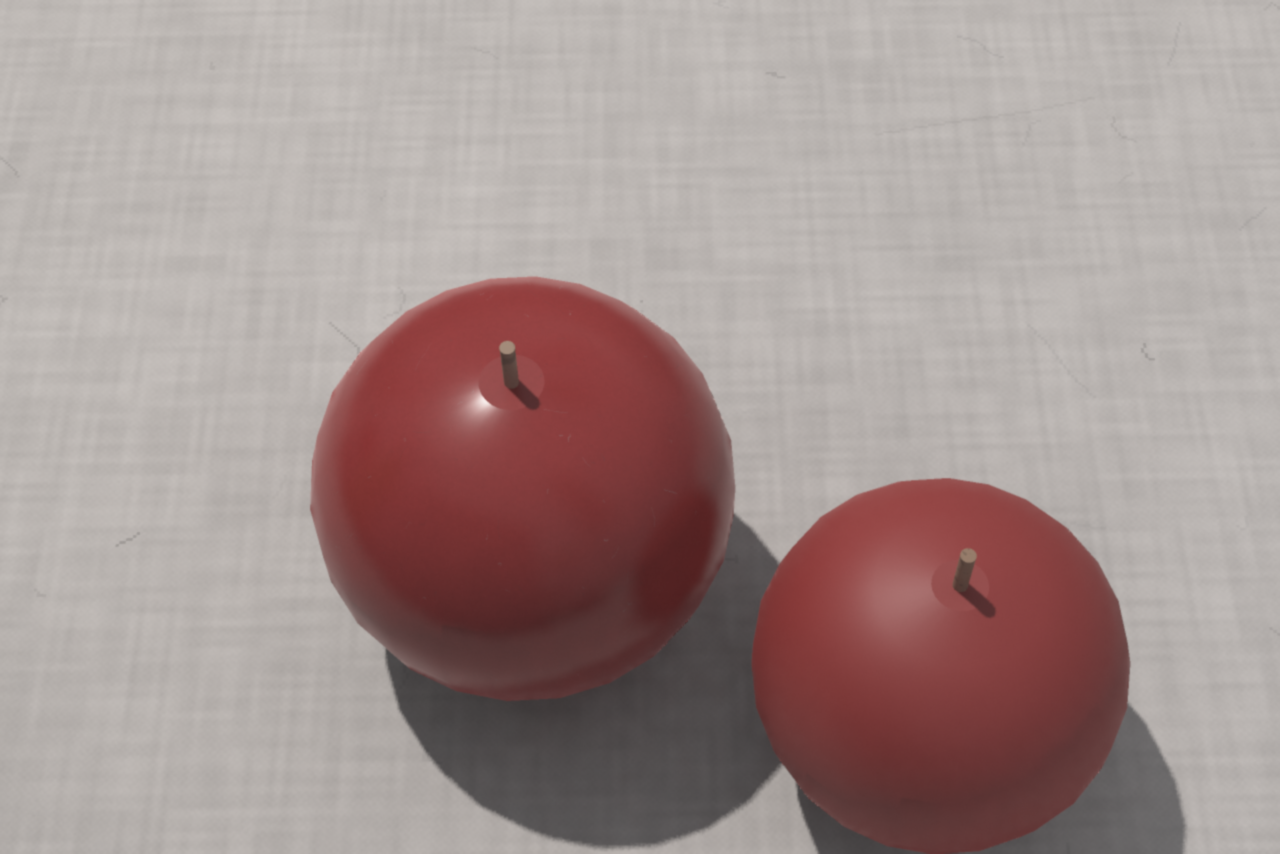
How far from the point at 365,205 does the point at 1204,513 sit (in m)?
0.188

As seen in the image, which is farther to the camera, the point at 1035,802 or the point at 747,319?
the point at 747,319

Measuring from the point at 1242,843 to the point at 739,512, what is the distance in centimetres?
11.2

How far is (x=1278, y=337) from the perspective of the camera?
1.354 feet

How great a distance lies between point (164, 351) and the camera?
0.414 metres

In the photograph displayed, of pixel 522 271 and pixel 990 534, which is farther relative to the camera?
pixel 522 271

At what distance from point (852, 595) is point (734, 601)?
64 mm

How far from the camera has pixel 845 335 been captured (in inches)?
16.30

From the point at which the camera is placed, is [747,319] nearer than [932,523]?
No

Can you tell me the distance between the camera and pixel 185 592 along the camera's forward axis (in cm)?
38.4

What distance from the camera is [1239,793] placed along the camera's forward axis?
361mm

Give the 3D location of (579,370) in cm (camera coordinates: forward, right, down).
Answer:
(32.8, -1.0, -0.9)

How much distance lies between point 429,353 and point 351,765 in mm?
84

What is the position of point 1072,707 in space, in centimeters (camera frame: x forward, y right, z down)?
(31.6, 6.9, 4.5)

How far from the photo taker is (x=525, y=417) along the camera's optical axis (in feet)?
1.058

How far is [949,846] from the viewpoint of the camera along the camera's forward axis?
1.075 ft

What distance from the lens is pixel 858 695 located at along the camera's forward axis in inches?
12.42

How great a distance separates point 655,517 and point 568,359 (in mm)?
30

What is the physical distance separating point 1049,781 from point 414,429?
0.117 metres

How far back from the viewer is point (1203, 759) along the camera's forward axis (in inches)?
14.33

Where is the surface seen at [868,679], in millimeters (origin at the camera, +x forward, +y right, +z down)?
(315, 36, 40)
